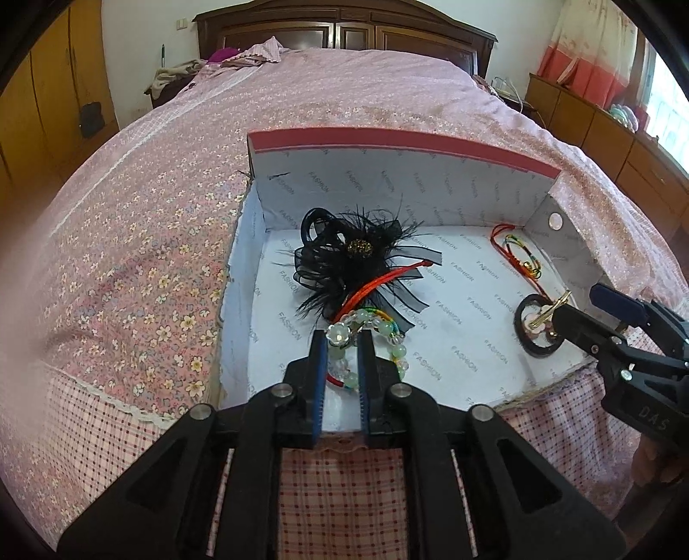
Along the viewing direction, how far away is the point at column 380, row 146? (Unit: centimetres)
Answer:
around 16.7cm
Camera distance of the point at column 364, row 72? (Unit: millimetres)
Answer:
around 832mm
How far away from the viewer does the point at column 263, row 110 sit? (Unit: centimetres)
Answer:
around 44.4cm
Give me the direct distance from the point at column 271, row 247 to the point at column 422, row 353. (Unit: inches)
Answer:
around 5.3in
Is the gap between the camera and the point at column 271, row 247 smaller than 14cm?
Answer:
no
